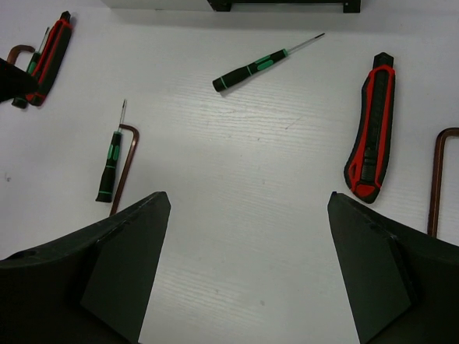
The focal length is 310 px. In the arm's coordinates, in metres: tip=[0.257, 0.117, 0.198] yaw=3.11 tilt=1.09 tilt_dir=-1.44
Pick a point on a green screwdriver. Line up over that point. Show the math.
Green screwdriver: pixel (239, 75)
Going straight down, the gripper lands at: (303, 211)
Gap right in the picture: about -0.069 m
Gap up in the picture: about 0.164 m
Picture right, in the arm's axes = (cos(yaw), sin(yaw)) = (cos(3.11), sin(3.11)) = (-1.000, 0.032)
Picture up, in the arm's axes = (-sin(yaw), cos(yaw)) = (-0.032, -1.000)
Move = gap right * picture right + gap up * picture up = -0.069 * (-1.000, 0.032) + 0.164 * (-0.032, -1.000) = (0.064, -0.166) m
New position = tip + move = (0.257, 0.117) + (0.064, -0.166) = (0.321, -0.049) m
Length of the move = sqrt(0.064^2 + (-0.166)^2) = 0.178 m
Lined up before moving (within 0.02 m)? 0.178 >= 0.02, so no
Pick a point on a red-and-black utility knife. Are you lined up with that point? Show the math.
Red-and-black utility knife: pixel (366, 166)
Going straight down, the gripper lands at: (303, 211)
Gap right in the picture: about 0.067 m
Gap up in the picture: about 0.042 m
Picture right, in the arm's axes = (cos(yaw), sin(yaw)) = (cos(3.11), sin(3.11)) = (-1.000, 0.032)
Picture up, in the arm's axes = (-sin(yaw), cos(yaw)) = (-0.032, -1.000)
Move = gap right * picture right + gap up * picture up = 0.067 * (-1.000, 0.032) + 0.042 * (-0.032, -1.000) = (-0.068, -0.040) m
New position = tip + move = (0.257, 0.117) + (-0.068, -0.040) = (0.189, 0.077) m
Length of the move = sqrt((-0.068)^2 + (-0.040)^2) = 0.079 m
Lined up (within 0.02 m)? 0.079 >= 0.02, so no
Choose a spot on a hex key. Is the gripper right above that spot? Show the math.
Hex key: pixel (453, 131)
Going straight down, the gripper lands at: (303, 211)
Gap right in the picture: about 0.150 m
Gap up in the picture: about 0.075 m
Picture right, in the arm's axes = (cos(yaw), sin(yaw)) = (cos(3.11), sin(3.11)) = (-1.000, 0.032)
Picture up, in the arm's axes = (-sin(yaw), cos(yaw)) = (-0.032, -1.000)
Move = gap right * picture right + gap up * picture up = 0.150 * (-1.000, 0.032) + 0.075 * (-0.032, -1.000) = (-0.152, -0.070) m
New position = tip + move = (0.257, 0.117) + (-0.152, -0.070) = (0.105, 0.047) m
Length of the move = sqrt((-0.152)^2 + (-0.070)^2) = 0.167 m
Lined up (within 0.02 m)? 0.167 >= 0.02, so no
